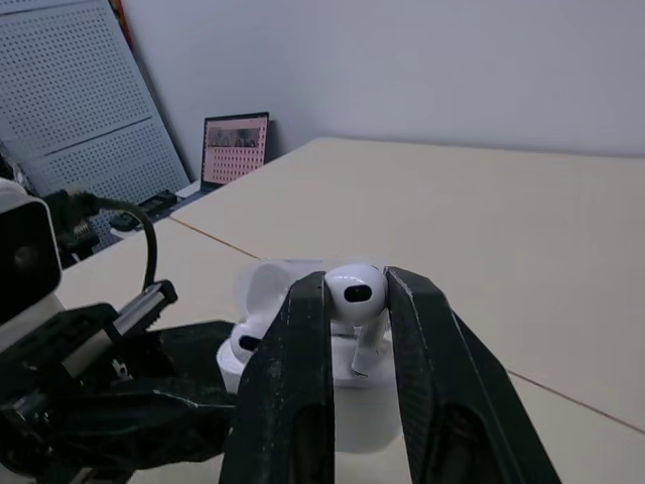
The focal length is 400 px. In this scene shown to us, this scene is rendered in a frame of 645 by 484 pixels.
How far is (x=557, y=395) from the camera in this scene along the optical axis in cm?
25.9

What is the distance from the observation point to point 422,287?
0.267ft

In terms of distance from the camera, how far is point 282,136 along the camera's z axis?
945 mm

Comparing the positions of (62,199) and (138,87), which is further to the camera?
(138,87)

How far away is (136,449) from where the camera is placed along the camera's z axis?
0.329 ft

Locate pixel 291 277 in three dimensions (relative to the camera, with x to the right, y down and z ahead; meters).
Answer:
(-0.008, 0.009, 0.106)

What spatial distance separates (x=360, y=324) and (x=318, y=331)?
0.088 feet

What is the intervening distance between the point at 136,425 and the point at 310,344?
0.061m

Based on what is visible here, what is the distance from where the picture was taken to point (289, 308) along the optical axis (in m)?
0.078

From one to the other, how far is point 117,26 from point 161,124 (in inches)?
11.86

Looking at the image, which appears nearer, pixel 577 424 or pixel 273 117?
pixel 577 424

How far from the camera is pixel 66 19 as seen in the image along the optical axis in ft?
3.645

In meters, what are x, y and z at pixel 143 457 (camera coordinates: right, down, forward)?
(-0.046, 0.056, 0.102)

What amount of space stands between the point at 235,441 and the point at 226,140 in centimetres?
101.9

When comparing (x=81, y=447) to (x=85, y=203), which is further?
(x=85, y=203)

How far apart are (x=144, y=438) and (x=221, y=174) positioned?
974mm

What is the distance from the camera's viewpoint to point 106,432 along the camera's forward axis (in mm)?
101

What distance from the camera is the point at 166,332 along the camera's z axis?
144 millimetres

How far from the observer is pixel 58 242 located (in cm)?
15.6

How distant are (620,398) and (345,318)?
0.256 meters

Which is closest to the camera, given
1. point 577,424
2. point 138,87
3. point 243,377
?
point 243,377

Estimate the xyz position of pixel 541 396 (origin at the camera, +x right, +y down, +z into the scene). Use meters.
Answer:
(0.147, 0.103, 0.262)

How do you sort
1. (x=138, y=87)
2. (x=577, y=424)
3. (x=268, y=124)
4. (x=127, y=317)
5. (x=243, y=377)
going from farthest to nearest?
(x=138, y=87) → (x=268, y=124) → (x=577, y=424) → (x=127, y=317) → (x=243, y=377)
